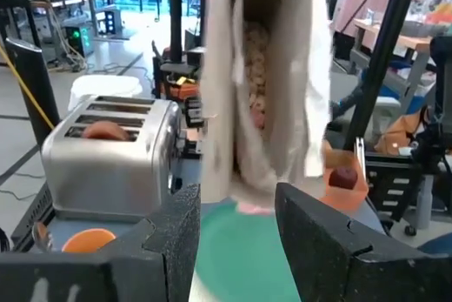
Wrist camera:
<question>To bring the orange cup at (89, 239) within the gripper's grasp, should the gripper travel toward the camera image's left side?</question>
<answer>yes</answer>
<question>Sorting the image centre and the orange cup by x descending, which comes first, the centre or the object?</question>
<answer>the centre</answer>
